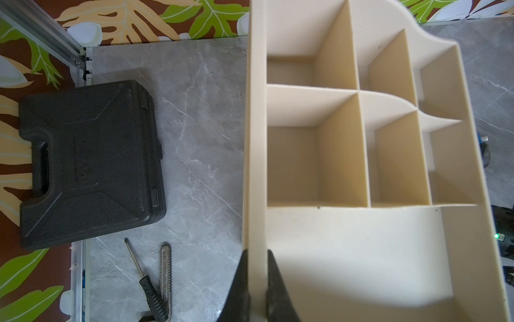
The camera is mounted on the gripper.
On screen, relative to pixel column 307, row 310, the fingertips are higher.
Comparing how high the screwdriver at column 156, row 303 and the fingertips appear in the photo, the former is lower.
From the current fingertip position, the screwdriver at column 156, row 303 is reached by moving 162mm left, 241mm down and 101mm forward.
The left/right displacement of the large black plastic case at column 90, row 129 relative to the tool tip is 266mm left.
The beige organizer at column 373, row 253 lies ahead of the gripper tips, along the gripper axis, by 43mm.
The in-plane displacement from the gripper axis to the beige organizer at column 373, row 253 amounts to 103mm right and 51mm down.
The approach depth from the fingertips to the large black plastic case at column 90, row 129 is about 217mm.
